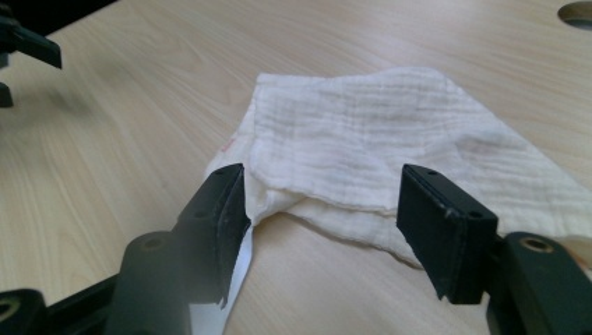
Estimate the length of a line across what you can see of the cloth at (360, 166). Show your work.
Physical span ≈ 22.0 cm
Opposite edges: (210, 166), (556, 166)
Apparent span = 556 - 210 = 346 px
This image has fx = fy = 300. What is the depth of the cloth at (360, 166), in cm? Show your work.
Distance = focal length × physical span / apparent span = 300 × 22.0 / 346 = 19.1 cm
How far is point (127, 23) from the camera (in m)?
0.43
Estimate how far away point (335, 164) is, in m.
0.20
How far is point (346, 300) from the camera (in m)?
0.16
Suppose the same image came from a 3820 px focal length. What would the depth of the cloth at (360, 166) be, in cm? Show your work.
Distance = focal length × physical span / apparent span = 3820 × 22.0 / 346 = 242.9 cm
